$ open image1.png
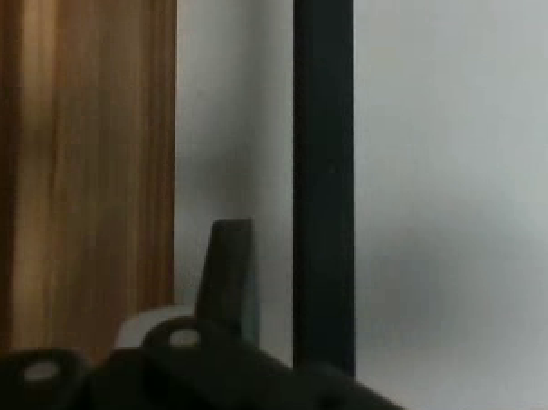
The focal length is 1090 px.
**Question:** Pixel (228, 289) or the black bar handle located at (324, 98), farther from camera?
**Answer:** black bar handle located at (324, 98)

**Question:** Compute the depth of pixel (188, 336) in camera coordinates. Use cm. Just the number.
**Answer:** 13.7

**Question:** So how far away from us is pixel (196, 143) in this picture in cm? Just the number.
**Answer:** 31.6

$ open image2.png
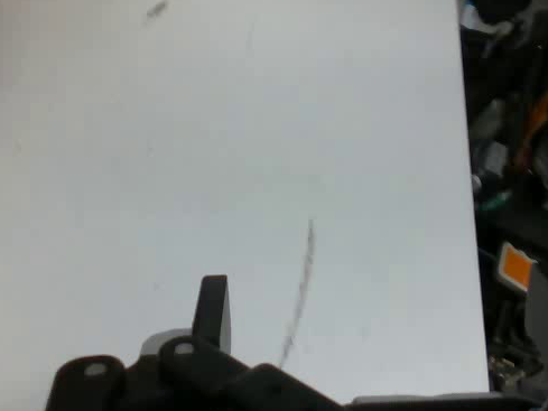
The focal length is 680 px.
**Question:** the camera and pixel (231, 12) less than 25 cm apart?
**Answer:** No

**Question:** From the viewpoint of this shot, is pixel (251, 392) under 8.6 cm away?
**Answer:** No

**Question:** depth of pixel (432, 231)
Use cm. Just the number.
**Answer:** 47.7

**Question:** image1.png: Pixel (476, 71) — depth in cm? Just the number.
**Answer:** 30.9

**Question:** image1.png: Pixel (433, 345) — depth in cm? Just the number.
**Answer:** 30.2

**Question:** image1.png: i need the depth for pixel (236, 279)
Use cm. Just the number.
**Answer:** 15.9

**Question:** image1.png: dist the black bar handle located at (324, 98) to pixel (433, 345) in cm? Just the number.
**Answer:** 8.1

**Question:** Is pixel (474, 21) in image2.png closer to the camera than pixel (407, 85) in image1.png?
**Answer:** No

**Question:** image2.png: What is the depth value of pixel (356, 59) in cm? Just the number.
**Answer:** 52.0

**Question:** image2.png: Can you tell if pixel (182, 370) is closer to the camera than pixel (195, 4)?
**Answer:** Yes

